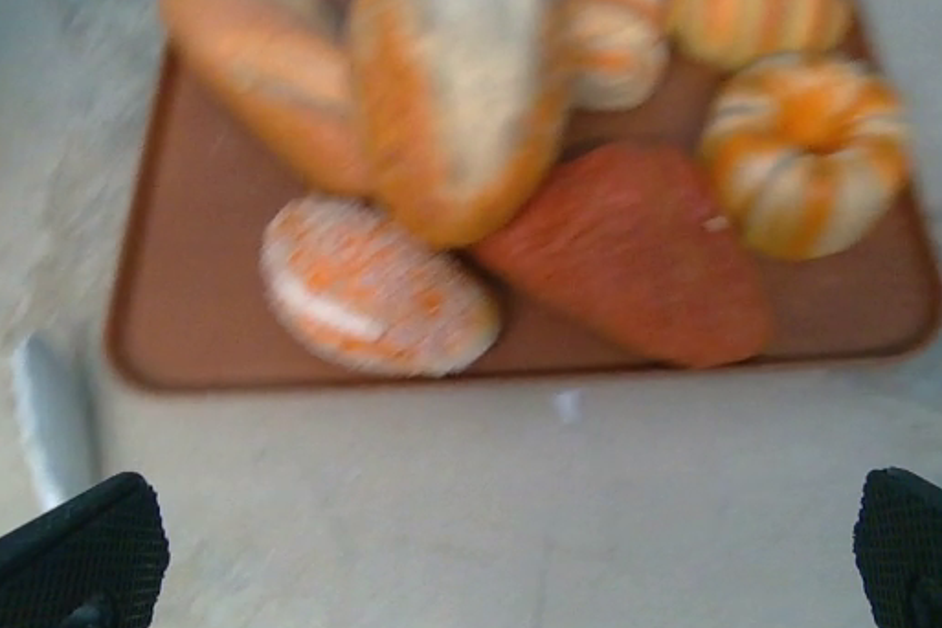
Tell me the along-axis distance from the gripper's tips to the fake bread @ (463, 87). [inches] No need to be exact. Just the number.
8
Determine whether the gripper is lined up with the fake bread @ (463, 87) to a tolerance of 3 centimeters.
yes
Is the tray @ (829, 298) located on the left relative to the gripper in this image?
no
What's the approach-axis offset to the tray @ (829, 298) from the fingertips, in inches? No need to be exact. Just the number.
8
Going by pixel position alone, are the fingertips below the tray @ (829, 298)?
yes
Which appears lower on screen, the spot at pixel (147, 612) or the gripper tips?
the spot at pixel (147, 612)
